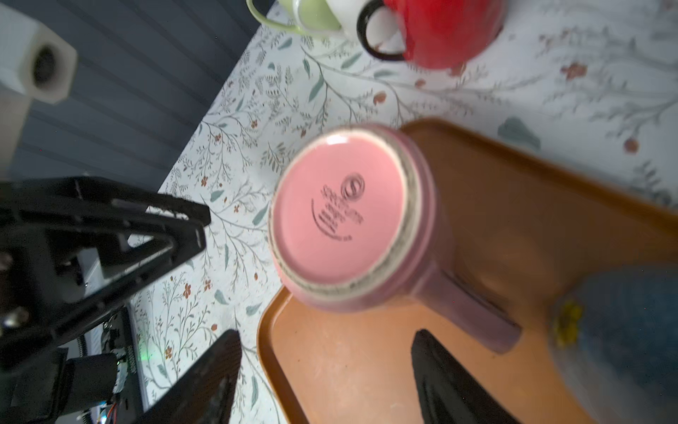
(1) If a horizontal line swept up the image from its bottom edge, which would it touch first, the pink mug near x=361, y=240 or the red mug near x=448, y=30?
Solution: the pink mug
(2) To make 'the red mug near x=448, y=30 is ___ the camera than the pink mug near x=361, y=240' false, which would you put in the blank, farther from or closer to?
Solution: closer to
(3) Would turning the camera to the right make the orange tray near x=542, y=227 drift toward the edge of the frame?
Solution: no
(4) If the red mug near x=448, y=30 were pushed to the left in the image, would it end up nearer the photo's centre?
Solution: yes
(5) Assuming grippers parked at each side edge of the image and the closer one picks things up, will the right gripper pick up the red mug near x=448, y=30?
Solution: yes
